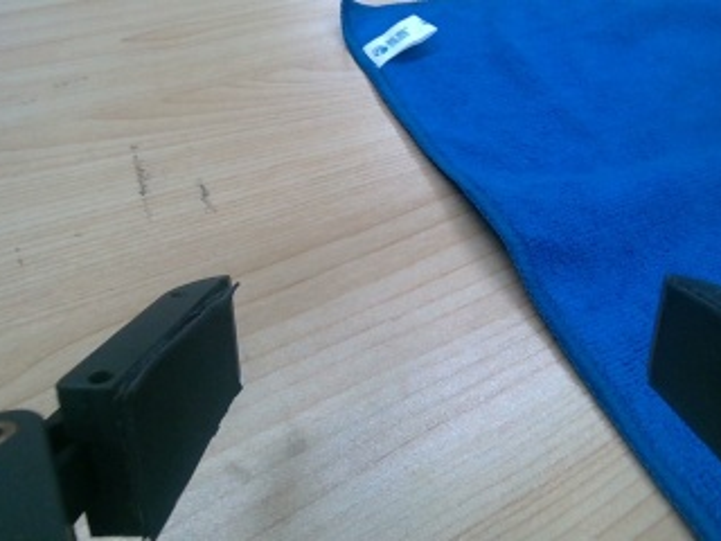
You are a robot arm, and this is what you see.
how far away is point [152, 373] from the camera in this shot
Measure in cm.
Looks like 6.9 centimetres.
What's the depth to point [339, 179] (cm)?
Estimated at 19.5 centimetres.
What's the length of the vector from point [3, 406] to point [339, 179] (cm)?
Roughly 13.0 centimetres.
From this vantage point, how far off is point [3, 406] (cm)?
Depth: 14.3 centimetres.
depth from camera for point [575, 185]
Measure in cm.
It's about 18.0 centimetres away.
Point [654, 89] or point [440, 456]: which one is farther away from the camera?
Point [654, 89] is more distant.
